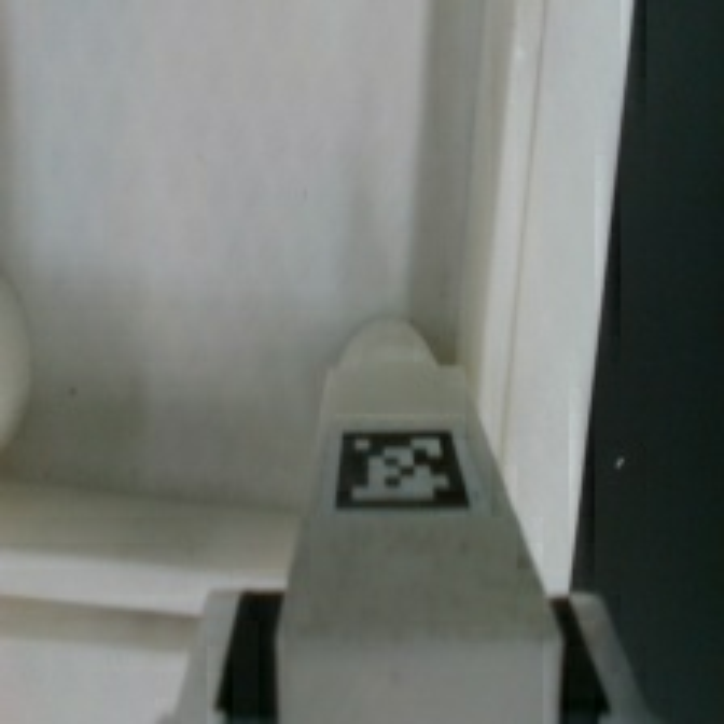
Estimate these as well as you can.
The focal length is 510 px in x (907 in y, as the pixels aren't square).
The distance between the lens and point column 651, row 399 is 15.7 centimeters.
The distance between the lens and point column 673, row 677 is 17.0 centimeters.
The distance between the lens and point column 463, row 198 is 14.4 centimeters.
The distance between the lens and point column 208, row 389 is 14.4 centimeters.
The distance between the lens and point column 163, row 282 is 14.0 centimeters.
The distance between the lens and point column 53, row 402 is 14.2 centimeters.
